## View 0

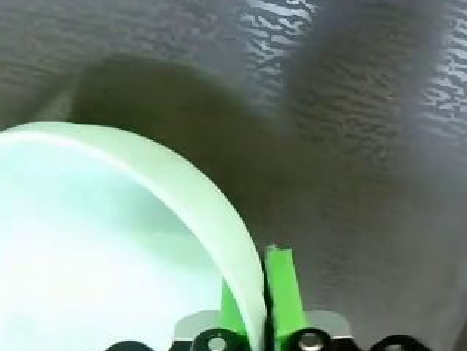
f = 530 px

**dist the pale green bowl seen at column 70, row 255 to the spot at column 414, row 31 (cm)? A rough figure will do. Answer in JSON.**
{"value_cm": 13}

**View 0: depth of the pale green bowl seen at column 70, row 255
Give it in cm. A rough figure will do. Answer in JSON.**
{"value_cm": 17}

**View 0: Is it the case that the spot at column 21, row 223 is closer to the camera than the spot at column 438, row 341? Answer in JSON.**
{"value": true}

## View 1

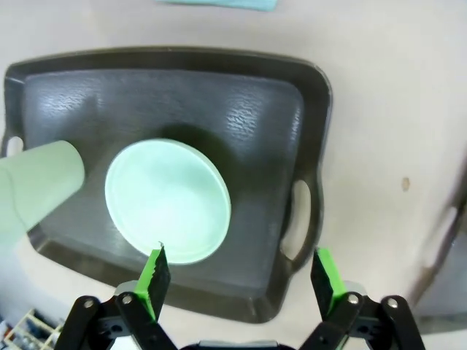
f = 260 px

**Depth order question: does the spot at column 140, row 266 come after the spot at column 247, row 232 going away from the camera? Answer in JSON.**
{"value": true}

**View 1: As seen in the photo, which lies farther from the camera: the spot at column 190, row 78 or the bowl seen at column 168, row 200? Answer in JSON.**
{"value": "bowl seen at column 168, row 200"}

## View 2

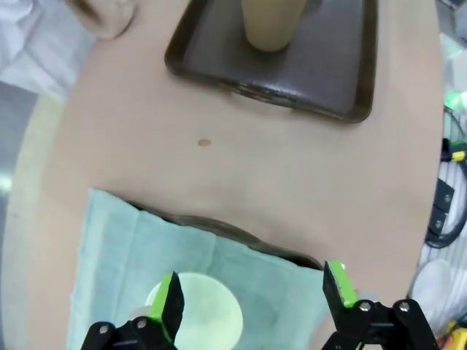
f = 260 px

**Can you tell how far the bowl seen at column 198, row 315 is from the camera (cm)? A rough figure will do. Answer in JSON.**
{"value_cm": 27}

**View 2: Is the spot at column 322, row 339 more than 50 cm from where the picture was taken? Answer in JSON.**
{"value": false}

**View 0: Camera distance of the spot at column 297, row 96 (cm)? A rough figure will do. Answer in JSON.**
{"value_cm": 16}

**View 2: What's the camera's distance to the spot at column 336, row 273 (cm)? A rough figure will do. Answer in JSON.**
{"value_cm": 11}

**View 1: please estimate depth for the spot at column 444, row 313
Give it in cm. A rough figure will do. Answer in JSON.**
{"value_cm": 27}

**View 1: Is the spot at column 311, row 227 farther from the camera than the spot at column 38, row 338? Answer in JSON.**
{"value": false}

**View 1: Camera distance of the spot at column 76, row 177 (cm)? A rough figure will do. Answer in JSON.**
{"value_cm": 27}

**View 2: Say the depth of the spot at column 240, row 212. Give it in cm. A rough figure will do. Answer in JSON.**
{"value_cm": 34}

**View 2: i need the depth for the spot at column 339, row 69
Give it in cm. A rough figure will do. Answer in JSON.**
{"value_cm": 34}

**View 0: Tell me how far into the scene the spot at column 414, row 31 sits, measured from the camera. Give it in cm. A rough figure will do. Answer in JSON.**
{"value_cm": 14}

